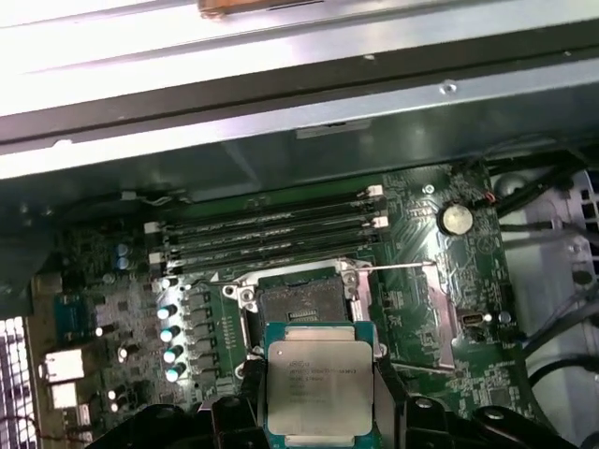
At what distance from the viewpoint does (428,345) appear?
9.83 inches

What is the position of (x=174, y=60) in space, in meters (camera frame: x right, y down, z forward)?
(-0.094, -0.129, 0.283)

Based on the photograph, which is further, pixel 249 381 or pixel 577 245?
pixel 577 245

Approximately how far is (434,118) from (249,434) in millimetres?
135

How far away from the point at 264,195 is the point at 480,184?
5.89 inches

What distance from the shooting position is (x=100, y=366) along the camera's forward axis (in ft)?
0.816

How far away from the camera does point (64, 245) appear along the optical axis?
25.7cm

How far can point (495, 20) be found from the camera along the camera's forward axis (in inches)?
11.07

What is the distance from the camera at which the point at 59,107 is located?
0.109 m

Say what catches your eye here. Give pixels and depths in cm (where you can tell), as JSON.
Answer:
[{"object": "cpu cover", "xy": [441, 322]}, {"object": "thin locking lever", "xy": [398, 266], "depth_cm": 25.2}]

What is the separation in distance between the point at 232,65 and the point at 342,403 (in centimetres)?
24.6

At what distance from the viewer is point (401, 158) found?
23.0 cm

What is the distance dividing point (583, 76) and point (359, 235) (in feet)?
0.519

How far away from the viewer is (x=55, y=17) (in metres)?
0.284

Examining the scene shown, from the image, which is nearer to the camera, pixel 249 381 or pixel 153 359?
pixel 249 381

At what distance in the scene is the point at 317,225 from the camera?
0.832ft

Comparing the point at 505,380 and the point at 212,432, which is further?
the point at 505,380

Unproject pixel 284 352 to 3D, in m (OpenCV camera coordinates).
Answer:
(-0.005, 0.050, 0.150)
